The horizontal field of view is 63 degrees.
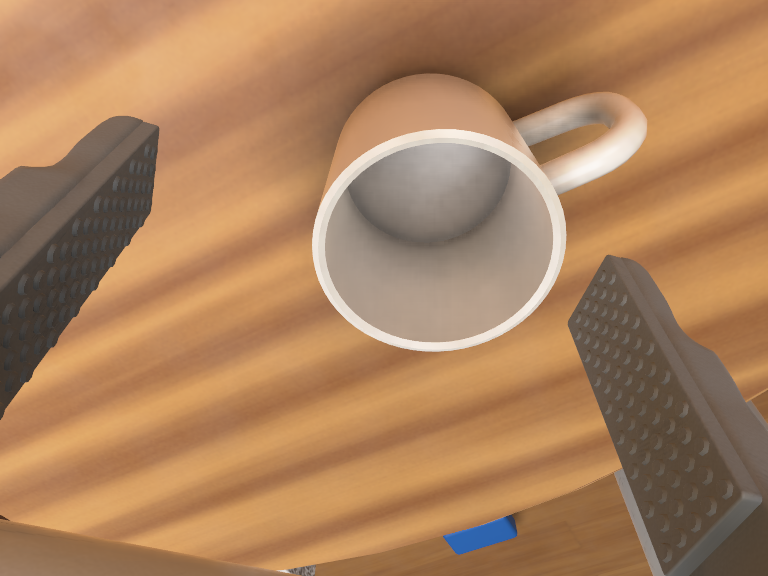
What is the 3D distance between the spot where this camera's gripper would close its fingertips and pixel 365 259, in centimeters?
9.6

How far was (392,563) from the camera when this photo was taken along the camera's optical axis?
1786mm

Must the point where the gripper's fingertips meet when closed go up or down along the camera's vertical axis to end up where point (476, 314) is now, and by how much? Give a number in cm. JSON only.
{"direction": "down", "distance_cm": 2.2}

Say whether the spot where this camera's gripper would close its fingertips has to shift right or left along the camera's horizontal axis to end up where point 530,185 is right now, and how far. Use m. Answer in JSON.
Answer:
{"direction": "right", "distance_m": 0.052}

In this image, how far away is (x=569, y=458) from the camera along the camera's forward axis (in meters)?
0.355

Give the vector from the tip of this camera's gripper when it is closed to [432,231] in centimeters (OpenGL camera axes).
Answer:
(2.2, 1.2, -12.4)

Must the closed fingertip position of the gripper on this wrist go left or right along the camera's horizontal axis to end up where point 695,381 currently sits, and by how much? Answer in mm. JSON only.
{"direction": "right", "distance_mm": 56}

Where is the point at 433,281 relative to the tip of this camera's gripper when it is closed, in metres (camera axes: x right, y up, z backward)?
(0.020, -0.010, -0.102)

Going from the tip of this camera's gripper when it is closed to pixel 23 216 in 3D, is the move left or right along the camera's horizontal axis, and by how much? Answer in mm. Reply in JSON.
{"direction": "left", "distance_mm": 53}

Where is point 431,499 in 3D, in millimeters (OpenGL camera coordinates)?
(29, -128, -376)

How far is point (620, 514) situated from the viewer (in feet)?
5.445

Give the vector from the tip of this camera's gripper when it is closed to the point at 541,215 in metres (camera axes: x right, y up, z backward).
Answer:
(0.053, 0.011, -0.061)

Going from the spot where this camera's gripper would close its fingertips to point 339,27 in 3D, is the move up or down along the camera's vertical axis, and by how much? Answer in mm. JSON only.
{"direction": "up", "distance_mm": 84}

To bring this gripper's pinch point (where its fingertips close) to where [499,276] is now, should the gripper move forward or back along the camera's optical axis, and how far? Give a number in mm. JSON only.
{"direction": "forward", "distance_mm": 85}

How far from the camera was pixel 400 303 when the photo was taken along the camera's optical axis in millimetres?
232

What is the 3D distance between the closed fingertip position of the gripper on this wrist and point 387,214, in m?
0.122

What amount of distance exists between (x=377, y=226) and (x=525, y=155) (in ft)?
0.330

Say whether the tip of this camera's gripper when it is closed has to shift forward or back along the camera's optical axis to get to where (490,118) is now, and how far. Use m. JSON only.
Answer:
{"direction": "forward", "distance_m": 0.051}

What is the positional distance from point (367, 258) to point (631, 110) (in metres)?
0.107

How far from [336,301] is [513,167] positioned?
0.313 feet
